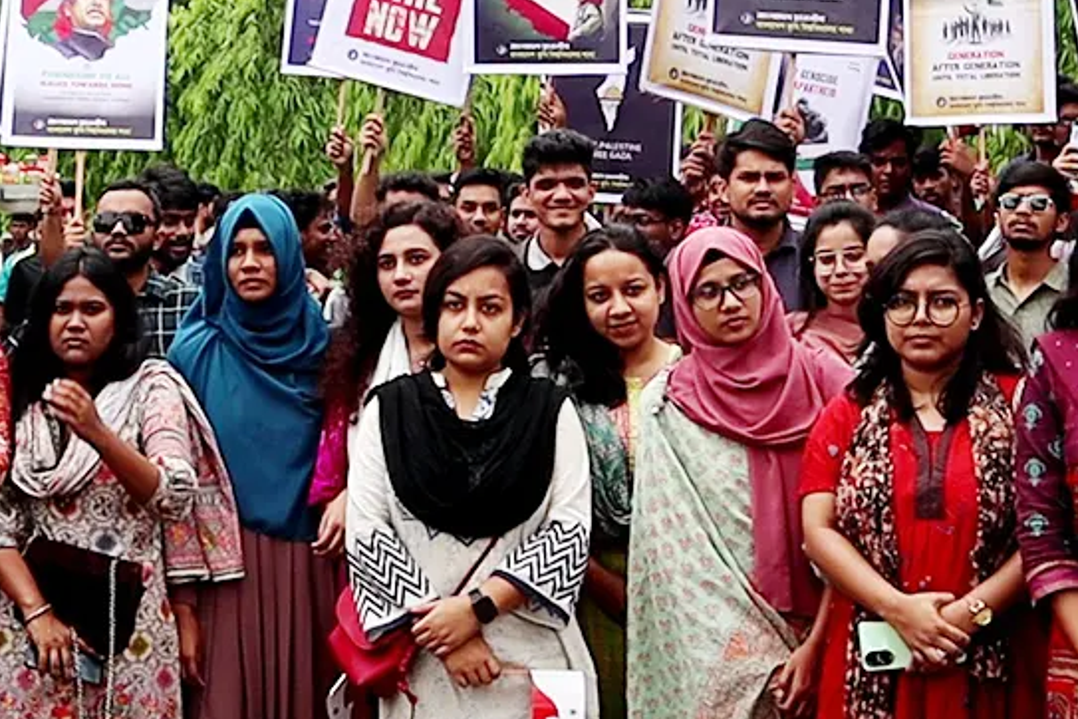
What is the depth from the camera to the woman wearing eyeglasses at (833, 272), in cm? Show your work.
Edge pixels: (853, 201), (836, 354)
Actual size parallel to the image plane ≈ 35.5 cm
Apparent size = √((853 − 836)² + (354 − 201)²) = 154 px
Focal length ≈ 2280 px
Depth = focal length × actual size / apparent size = 2280 × 35.5 / 154 = 525.6 cm
